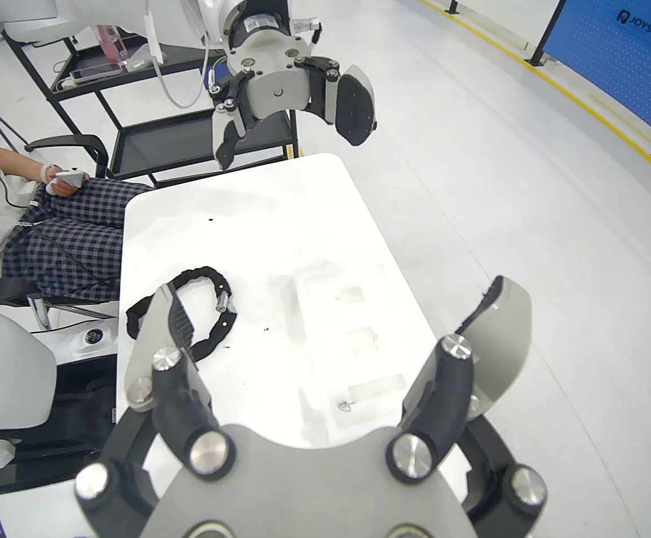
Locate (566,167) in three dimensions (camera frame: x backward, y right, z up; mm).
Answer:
(-1693, 1586, 664)

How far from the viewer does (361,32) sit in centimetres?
265.4

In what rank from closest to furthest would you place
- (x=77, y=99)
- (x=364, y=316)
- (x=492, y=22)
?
(x=364, y=316)
(x=77, y=99)
(x=492, y=22)

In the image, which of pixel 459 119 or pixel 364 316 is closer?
pixel 364 316

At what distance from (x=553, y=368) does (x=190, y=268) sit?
1.392 meters

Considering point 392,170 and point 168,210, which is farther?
point 392,170

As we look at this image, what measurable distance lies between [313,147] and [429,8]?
9.927 feet

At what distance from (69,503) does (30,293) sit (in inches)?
20.27

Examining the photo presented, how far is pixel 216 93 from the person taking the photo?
22.3 centimetres

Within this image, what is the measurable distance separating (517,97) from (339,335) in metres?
2.719

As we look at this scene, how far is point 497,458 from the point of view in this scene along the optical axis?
0.074m

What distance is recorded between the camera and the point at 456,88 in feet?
7.047

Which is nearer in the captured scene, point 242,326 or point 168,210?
point 242,326

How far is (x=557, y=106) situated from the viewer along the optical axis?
6.821ft

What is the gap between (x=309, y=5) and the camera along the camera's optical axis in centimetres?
297.7

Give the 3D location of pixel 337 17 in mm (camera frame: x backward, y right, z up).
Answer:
(-2833, 124, 2786)

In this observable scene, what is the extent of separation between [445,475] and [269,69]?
1.907ft

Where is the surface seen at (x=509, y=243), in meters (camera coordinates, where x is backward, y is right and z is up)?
(-1.392, 0.955, 0.136)

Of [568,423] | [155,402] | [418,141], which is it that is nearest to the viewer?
[155,402]

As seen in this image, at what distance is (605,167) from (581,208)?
1.800 feet

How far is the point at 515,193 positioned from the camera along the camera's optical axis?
1.570m

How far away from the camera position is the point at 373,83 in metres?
2.156

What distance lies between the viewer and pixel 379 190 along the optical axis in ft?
5.159
